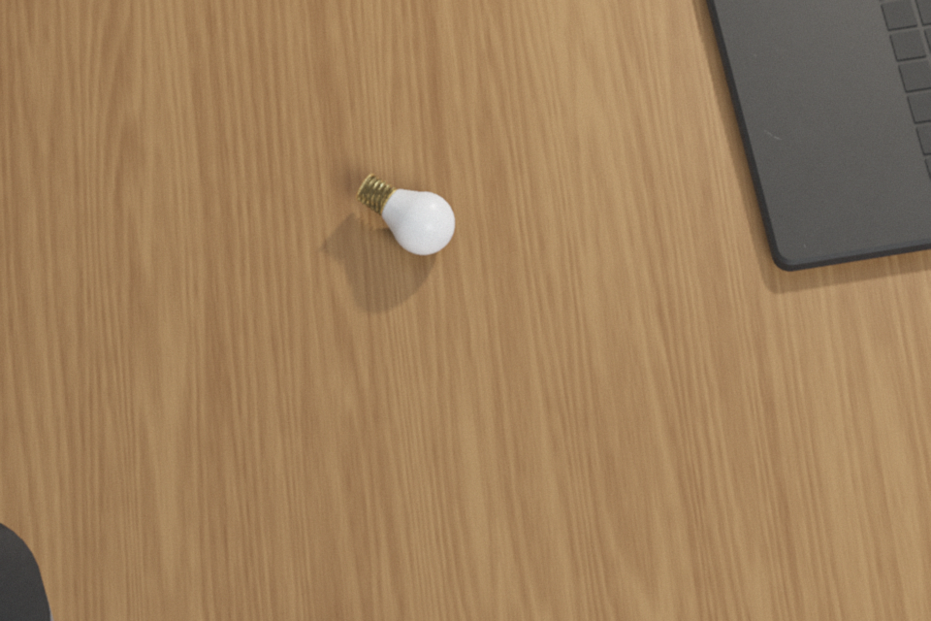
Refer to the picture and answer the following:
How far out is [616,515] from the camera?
152.8cm

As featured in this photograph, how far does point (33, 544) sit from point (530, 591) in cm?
24.6

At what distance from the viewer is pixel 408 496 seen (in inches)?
60.22

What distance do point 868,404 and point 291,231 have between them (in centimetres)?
30.9

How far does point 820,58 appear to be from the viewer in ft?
5.345

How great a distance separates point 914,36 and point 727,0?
101 millimetres

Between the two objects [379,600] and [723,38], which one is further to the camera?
[723,38]

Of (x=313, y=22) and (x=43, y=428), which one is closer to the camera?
(x=43, y=428)

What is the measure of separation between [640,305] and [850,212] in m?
0.120

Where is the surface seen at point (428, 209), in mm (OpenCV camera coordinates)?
(-19, -51, 1562)

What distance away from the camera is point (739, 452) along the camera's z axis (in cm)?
154.5

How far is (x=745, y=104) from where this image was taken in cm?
161.6

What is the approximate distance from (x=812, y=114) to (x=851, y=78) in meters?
0.032

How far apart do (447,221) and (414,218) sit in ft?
0.058

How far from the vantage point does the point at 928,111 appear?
1.616 meters

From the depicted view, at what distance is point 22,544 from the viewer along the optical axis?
1.310 meters

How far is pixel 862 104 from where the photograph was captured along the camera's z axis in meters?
1.618

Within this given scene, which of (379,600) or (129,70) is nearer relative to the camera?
(379,600)

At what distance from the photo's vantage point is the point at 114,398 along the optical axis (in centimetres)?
154.7

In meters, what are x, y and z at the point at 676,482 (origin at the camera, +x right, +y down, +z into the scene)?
(0.105, 0.086, 1.537)

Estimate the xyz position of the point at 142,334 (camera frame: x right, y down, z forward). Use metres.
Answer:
(-0.164, 0.012, 1.563)
